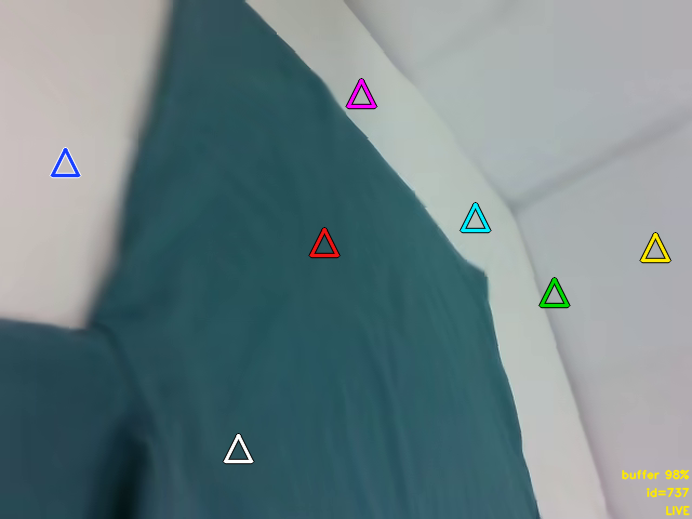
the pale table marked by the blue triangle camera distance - 324 mm
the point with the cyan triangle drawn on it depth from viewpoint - 990 mm
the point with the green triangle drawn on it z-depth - 1142 mm
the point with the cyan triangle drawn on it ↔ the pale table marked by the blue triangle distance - 747 mm
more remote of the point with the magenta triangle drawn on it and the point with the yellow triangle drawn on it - The point with the yellow triangle drawn on it
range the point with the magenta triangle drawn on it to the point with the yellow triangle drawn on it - 592 mm
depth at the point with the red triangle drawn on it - 519 mm
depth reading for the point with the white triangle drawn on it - 330 mm
